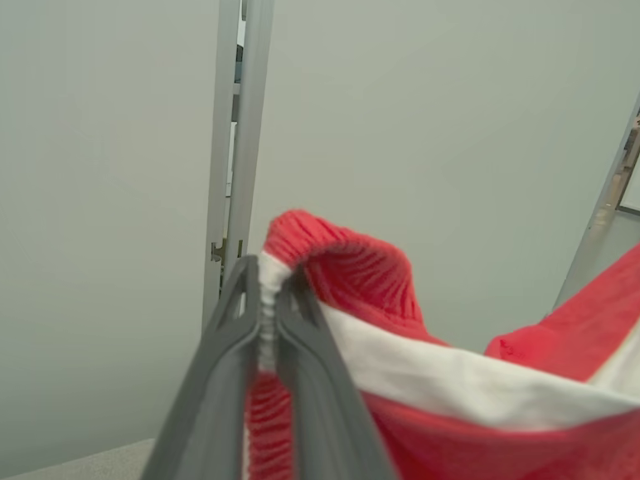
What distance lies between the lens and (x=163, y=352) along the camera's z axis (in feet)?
2.274

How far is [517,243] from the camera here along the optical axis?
108.0 cm

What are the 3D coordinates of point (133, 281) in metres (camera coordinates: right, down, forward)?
(-0.295, 0.067, 0.611)

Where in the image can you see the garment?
[505, 424]

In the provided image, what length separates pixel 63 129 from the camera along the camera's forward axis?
482 mm

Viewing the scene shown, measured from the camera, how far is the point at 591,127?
1.027 meters

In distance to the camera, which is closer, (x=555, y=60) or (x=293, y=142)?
(x=293, y=142)

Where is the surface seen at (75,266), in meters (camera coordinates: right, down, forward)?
(-0.361, 0.039, 0.550)

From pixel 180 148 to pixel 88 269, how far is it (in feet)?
0.753

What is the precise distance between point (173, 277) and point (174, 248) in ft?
0.173

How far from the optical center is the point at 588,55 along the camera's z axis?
36.59 inches

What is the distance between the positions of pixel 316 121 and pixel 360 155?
0.114m

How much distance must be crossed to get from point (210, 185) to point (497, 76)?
59.4 centimetres

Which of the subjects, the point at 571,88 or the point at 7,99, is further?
the point at 571,88

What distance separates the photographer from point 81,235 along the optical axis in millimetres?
540

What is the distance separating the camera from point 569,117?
98.0 cm

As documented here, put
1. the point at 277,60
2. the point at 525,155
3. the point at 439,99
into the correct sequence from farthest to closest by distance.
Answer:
the point at 525,155, the point at 439,99, the point at 277,60

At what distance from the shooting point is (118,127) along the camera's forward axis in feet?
1.706
